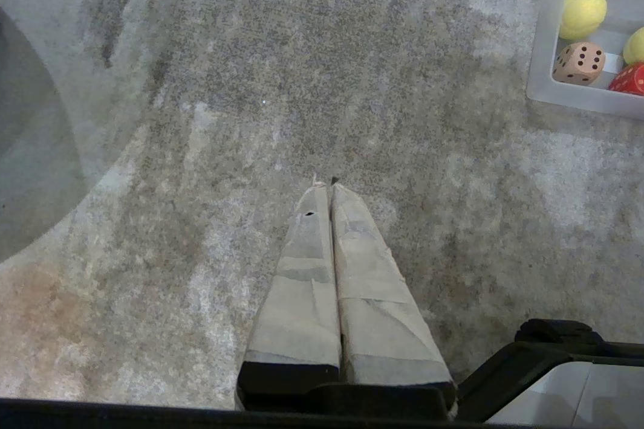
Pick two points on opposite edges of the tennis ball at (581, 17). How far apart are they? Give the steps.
Physical size ~ 5.8 cm
Endpoints: (562, 17), (604, 17)
Apparent size = 604 - 562 = 42 px
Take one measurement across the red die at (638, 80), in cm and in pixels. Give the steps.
Physical size ~ 4.7 cm
Endpoints: (636, 95), (642, 62)
Apparent size = sqrt((642 - 636)**2 + (95 - 62)**2) = 34 px
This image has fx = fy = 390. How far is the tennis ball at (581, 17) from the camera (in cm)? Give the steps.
Depth = focal length * physical size / apparent size = 390 * 5.8 / 42 = 53.9 cm
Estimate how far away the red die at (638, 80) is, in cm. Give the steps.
Depth = focal length * physical size / apparent size = 390 * 4.7 / 34 = 53.9 cm
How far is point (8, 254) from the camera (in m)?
0.614
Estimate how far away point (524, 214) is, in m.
0.593
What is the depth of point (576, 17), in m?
0.558
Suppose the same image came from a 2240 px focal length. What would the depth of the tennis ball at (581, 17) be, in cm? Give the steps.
Depth = focal length * physical size / apparent size = 2240 * 5.8 / 42 = 309.3 cm
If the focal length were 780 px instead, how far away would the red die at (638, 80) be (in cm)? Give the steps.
Depth = focal length * physical size / apparent size = 780 * 4.7 / 34 = 107.8 cm
